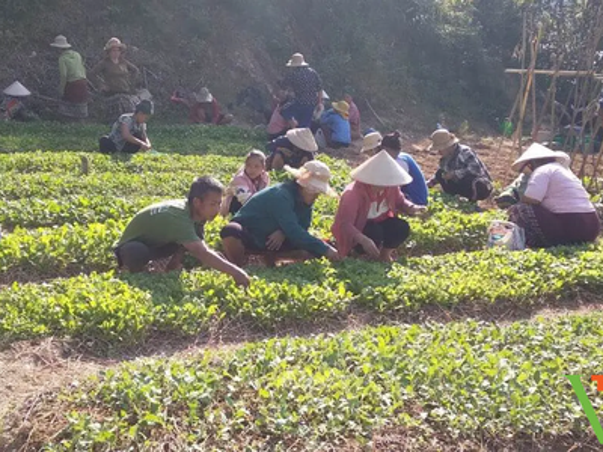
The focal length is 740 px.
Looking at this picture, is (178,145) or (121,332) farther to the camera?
(178,145)

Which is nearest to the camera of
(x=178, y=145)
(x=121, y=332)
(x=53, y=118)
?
(x=121, y=332)

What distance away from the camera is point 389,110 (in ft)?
72.5

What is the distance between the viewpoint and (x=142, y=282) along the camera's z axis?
5.78 meters

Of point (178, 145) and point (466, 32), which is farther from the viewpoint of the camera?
point (466, 32)

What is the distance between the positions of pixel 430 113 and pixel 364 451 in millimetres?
19674

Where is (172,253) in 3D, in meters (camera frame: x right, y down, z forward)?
(-1.16, 0.25, 6.59)

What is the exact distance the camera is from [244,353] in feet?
15.1

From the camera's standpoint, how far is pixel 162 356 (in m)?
4.99

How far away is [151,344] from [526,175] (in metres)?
5.18

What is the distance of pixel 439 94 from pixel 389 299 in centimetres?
1845

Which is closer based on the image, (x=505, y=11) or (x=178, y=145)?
(x=178, y=145)

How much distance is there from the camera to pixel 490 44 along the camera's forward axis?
24413mm

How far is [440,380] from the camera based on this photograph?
4.46 m

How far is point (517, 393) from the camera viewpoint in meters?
4.28

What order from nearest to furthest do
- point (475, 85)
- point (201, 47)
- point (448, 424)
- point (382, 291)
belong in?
point (448, 424) → point (382, 291) → point (201, 47) → point (475, 85)

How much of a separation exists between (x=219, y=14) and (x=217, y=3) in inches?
15.9

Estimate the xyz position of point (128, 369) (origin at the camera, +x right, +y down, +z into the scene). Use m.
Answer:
(-1.01, 0.84, 4.26)

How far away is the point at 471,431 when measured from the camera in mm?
4058

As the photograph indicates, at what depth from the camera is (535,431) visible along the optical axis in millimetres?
4131

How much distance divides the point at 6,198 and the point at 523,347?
634 cm

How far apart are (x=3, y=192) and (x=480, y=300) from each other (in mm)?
5750

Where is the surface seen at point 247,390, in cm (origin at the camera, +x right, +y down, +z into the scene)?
(-31, 94, 420)
